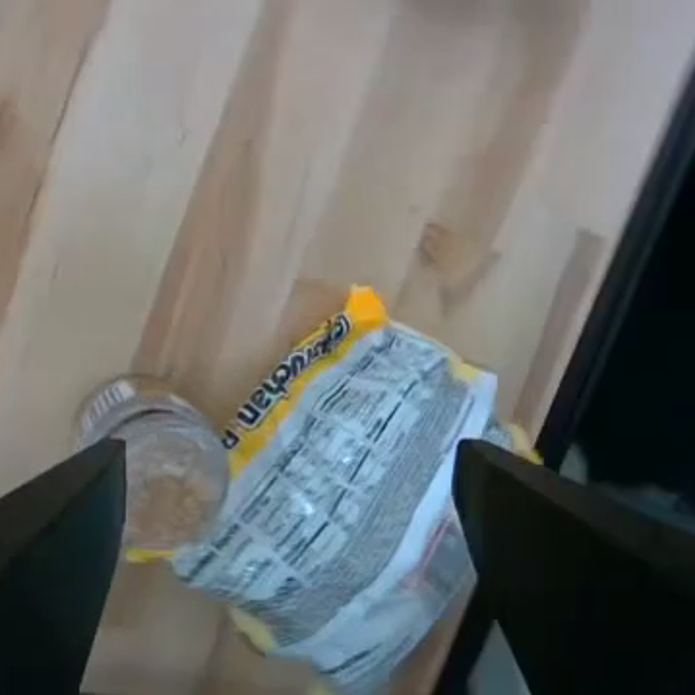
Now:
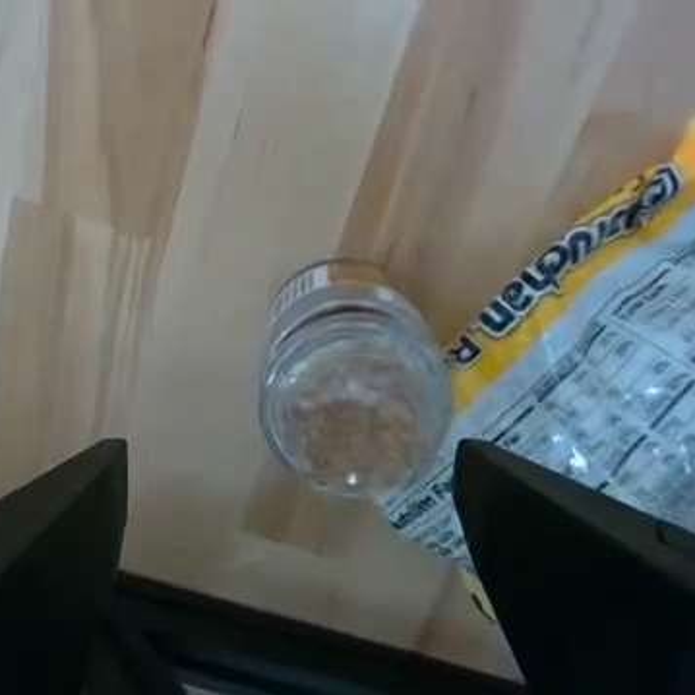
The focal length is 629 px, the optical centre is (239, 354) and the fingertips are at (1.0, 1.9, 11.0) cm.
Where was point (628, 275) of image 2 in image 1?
[326, 384]
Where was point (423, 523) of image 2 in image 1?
[206, 574]
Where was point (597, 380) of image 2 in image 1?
[315, 454]
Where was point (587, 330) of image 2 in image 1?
[306, 420]
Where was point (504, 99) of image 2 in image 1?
[245, 265]
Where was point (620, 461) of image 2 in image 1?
[334, 507]
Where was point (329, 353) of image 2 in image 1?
[149, 441]
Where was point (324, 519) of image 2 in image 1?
[120, 593]
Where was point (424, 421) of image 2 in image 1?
[214, 489]
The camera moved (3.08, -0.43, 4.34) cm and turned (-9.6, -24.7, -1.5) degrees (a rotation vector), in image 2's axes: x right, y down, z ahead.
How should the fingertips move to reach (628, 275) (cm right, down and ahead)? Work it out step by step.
Same point in image 1: (326, 384)
Lens distortion: small, but the parallax is too slight for a reliable depth
Depth ≈ 14.5 cm
Right of the camera = (x - centre x) × depth / focal length = (628 - 239) × 14.5 / 629 = 9.0 cm
Down from the camera = (y - centre y) × depth / focal length = (275 - 354) × 14.5 / 629 = -1.8 cm
From the fingertips = (right, down, depth) - fingertips = (9.0, -1.8, 14.5) - (1.0, 1.9, 11.0) = (8.0, -3.7, 3.5) cm
Between the fingers? no
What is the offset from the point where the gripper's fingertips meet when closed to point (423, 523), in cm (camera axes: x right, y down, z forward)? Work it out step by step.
Same point in image 1: (206, 574)
Lens distortion: small
With the camera's turn undone = (206, 574) rotated by (9.6, 24.7, 1.5) degrees = (480, 474)
Disparity in x = 480 - 423 = 57 px
Pixels from centre = 480 - 239 = 241 px
Depth = (focal length × move right - pixels from centre × move ahead) / disparity = (629 × 3.08 - 241 × 4.34) / 57 = (1937.32 - 1045.94) / 57 = 891.38 / 57 = 15.6 cm
Right of the camera = (x - centre x) × depth / focal length = (423 - 239) × 15.6 / 629 = 4.6 cm
Down from the camera = (y - centre y) × depth / focal length = (523 - 354) × 15.6 / 629 = 4.2 cm
From the fingertips = (right, down, depth) - fingertips = (4.6, 4.2, 15.6) - (1.0, 1.9, 11.0) = (3.6, 2.3, 4.6) cm
Between the fingers? no
